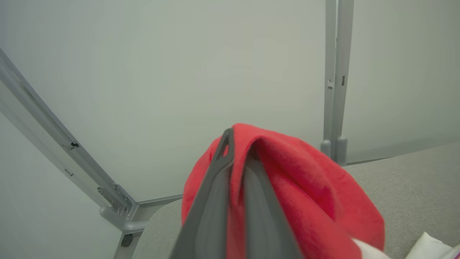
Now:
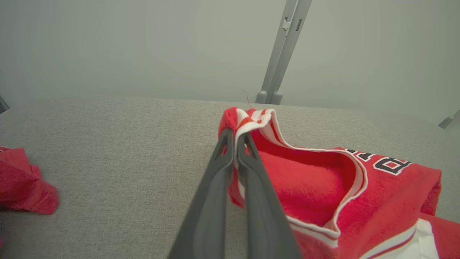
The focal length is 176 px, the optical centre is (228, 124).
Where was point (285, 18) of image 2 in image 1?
[329, 80]
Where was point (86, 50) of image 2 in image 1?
[178, 150]
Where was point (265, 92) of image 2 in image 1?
[328, 141]
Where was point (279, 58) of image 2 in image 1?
[333, 110]
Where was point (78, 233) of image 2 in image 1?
out of view
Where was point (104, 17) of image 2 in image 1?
[187, 127]
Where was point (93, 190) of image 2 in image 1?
out of view
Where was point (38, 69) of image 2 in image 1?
[148, 170]
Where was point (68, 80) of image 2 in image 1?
[168, 172]
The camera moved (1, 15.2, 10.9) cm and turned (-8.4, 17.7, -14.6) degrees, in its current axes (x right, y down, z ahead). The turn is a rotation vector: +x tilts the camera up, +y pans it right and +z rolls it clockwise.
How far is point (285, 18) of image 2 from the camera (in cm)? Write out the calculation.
Match in image 1: (329, 80)
Lens distortion: small
Without the rotation = (329, 80) rotated by (8.4, -17.7, 14.6) degrees = (278, 77)
Shift in y = 77 − 18 = 59 px
Pixels from centre = 77 − 124 = -47 px
Depth = (focal length × move down − pixels from centre × move ahead) ÷ shift = (176 × 15.2 − (-47) × 10.9) ÷ 59 = (2675.2 − (-512.3)) ÷ 59 = 3187.5 ÷ 59 = 54.0 cm
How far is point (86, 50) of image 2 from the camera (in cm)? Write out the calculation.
Match in image 1: (178, 150)
Lens distortion: too large to triangulate
Estimated depth ≈ 52.3 cm
